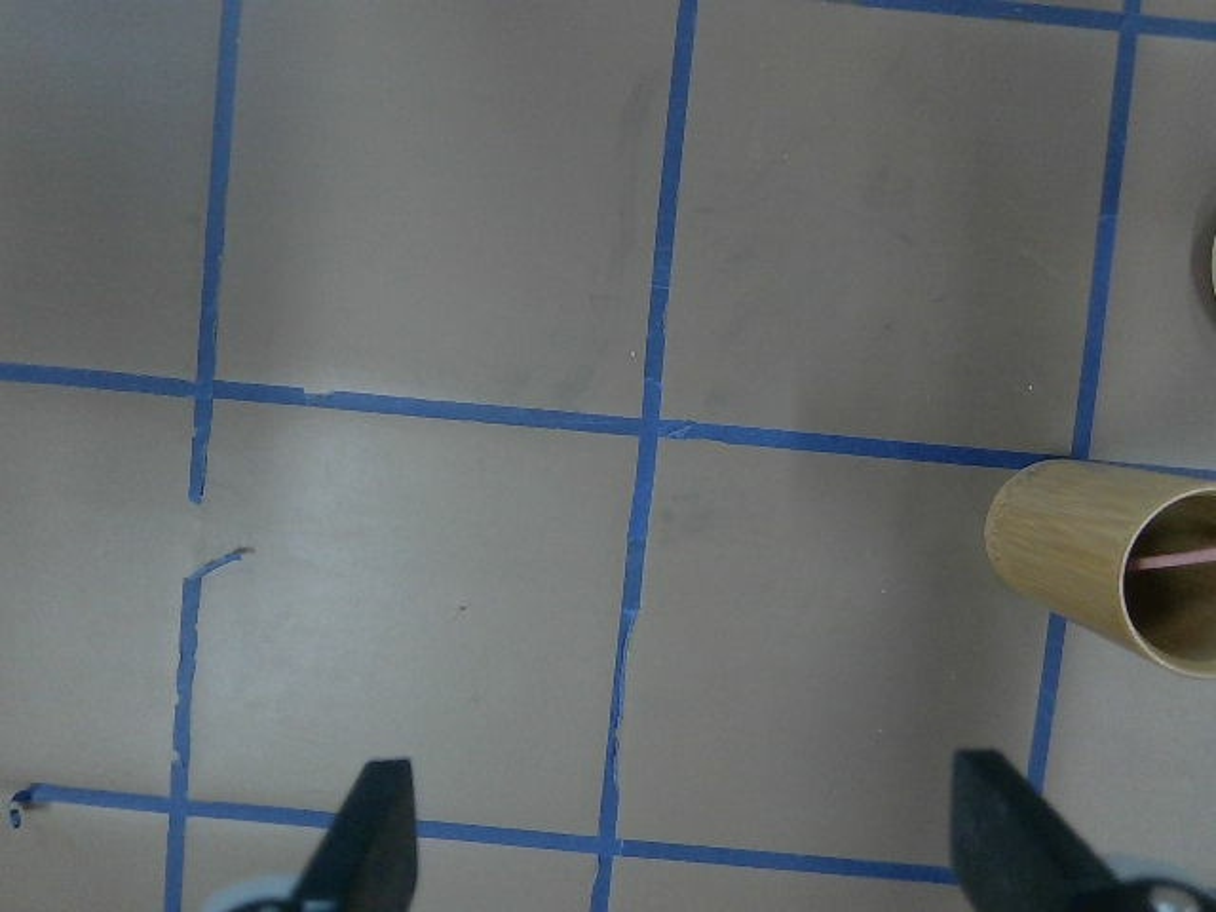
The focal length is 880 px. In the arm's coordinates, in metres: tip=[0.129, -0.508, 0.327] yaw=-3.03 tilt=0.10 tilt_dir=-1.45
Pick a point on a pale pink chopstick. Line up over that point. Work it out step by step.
Pale pink chopstick: pixel (1184, 559)
Going straight down, the gripper lands at: (637, 555)
Offset right in the picture ~ 0.248 m
Offset up in the picture ~ 0.004 m
Picture right, in the arm's axes = (cos(yaw), sin(yaw)) = (cos(-3.03), sin(-3.03)) = (-0.994, -0.111)
Picture up, in the arm's axes = (-sin(yaw), cos(yaw)) = (0.111, -0.994)
Move = offset right * picture right + offset up * picture up = 0.248 * (-0.994, -0.111) + 0.004 * (0.111, -0.994) = (-0.246, -0.032) m
Goal = tip + move = (0.129, -0.508) + (-0.246, -0.032) = (-0.117, -0.540) m
Distance to move = sqrt((-0.246)**2 + (-0.032)**2) = 0.248 m
Lined up already (within 0.02 m)? 0.248 >= 0.02, so no
